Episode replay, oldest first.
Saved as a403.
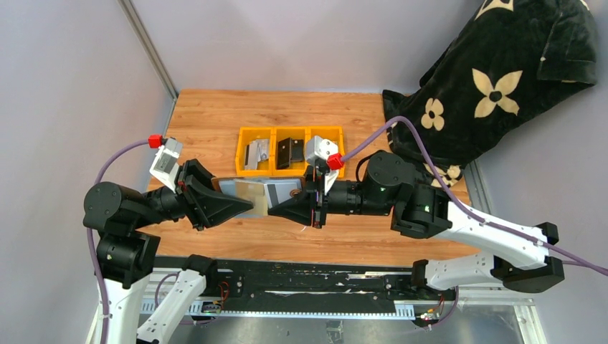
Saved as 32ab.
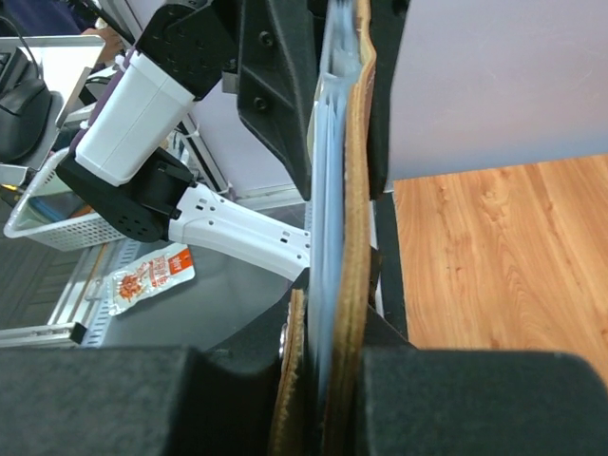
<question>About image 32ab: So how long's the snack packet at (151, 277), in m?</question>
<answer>Estimated 0.169 metres.</answer>
